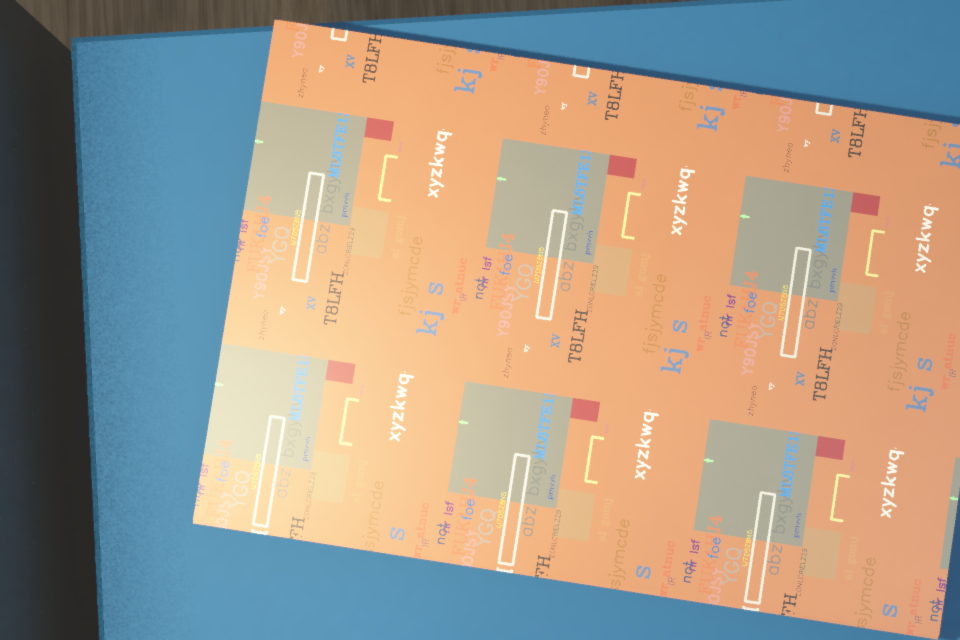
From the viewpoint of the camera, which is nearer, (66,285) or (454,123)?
(454,123)

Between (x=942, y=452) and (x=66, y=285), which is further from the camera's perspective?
(x=66, y=285)

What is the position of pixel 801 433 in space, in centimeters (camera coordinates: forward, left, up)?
(53.1, -9.3, -3.3)

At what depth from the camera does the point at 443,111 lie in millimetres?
537

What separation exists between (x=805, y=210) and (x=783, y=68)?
0.046 meters

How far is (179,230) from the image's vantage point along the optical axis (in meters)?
0.548

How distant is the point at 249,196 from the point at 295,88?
35 mm

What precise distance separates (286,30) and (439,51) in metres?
0.045

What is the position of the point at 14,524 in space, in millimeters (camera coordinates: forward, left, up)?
(507, 129, -57)

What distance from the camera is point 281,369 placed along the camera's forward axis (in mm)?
533

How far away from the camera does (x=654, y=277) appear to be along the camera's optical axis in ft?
1.752

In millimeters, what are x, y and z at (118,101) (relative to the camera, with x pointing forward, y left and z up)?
(550, 109, 66)

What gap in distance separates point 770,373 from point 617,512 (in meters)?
0.060

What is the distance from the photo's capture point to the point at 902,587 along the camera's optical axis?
1.735 feet

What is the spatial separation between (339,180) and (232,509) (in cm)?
10.1

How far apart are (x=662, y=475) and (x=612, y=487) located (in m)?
0.015

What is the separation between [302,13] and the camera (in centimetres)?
129.9

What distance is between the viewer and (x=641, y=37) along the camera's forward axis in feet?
1.808

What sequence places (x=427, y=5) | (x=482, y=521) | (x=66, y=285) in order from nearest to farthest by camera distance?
(x=482, y=521) < (x=66, y=285) < (x=427, y=5)

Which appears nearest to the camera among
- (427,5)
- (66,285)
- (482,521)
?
(482,521)

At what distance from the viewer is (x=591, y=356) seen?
1.748ft

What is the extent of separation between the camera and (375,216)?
0.535 m

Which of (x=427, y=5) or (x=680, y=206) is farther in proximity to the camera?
(x=427, y=5)
